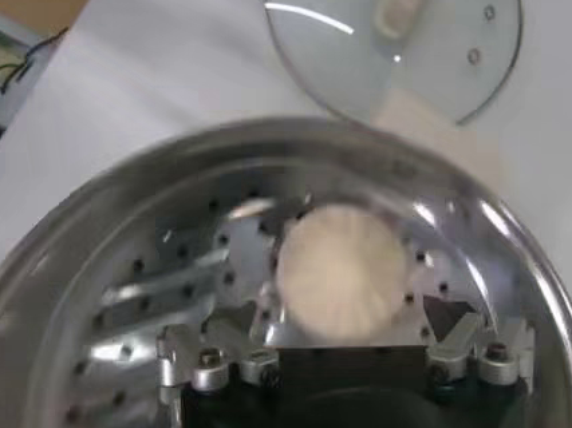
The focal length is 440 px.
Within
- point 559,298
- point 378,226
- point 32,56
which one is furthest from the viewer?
point 32,56

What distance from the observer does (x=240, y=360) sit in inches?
5.96

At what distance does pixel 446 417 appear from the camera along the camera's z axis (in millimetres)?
121

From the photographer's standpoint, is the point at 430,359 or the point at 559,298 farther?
the point at 559,298

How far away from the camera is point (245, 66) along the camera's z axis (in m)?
0.434

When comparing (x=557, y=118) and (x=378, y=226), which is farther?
(x=557, y=118)

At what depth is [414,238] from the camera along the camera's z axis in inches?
10.05

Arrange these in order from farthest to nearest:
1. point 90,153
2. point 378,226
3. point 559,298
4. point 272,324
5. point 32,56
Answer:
point 32,56 > point 90,153 > point 272,324 > point 378,226 > point 559,298

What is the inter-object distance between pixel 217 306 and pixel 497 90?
0.373m

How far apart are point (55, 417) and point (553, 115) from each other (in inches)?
20.25

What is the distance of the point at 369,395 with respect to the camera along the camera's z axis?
0.424 ft

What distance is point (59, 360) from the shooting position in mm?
249

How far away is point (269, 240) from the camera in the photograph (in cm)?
27.1

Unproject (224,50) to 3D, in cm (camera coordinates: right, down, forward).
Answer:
(-5.8, -15.9, 43.4)

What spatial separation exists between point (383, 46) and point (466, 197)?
0.292 meters

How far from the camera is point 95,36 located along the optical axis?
1.391 feet

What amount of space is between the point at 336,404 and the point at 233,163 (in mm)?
153

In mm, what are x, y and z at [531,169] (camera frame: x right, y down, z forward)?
(264, -48, 450)

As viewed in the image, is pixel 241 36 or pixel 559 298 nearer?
pixel 559 298

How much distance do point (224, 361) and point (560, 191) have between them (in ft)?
1.458

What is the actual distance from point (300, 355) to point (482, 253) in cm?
12.3

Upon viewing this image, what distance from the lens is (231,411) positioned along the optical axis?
0.436 feet

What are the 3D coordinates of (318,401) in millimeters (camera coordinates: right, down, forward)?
(10, 56, 132)
